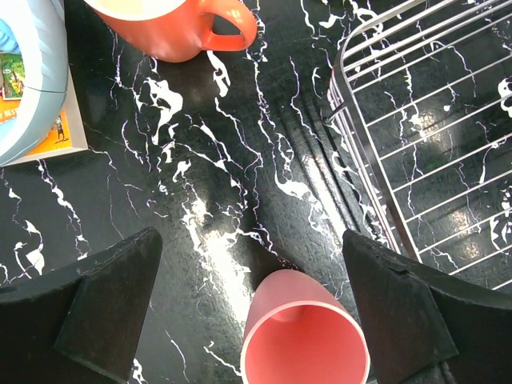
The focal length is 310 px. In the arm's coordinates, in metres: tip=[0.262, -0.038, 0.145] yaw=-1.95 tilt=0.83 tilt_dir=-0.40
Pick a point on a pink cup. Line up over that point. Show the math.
Pink cup: at (302, 339)
Going straight down, the gripper lands at: (251, 210)
Offset right in the picture ≈ 0.041 m
Offset up in the picture ≈ -0.098 m
Picture right, in the arm's axes = (cos(yaw), sin(yaw)) = (cos(-1.95), sin(-1.95)) = (-0.370, -0.929)
Picture up, in the arm's axes = (-sin(yaw), cos(yaw)) = (0.929, -0.370)
Move = offset right × picture right + offset up × picture up = 0.041 × (-0.370, -0.929) + (-0.098) × (0.929, -0.370) = (-0.106, -0.002) m
New position = tip + move = (0.262, -0.038) + (-0.106, -0.002) = (0.156, -0.040) m
Distance to move = √((-0.106)² + (-0.002)²) = 0.106 m
Lined up before the move (within 0.02 m)? 0.106 ≥ 0.02, so no
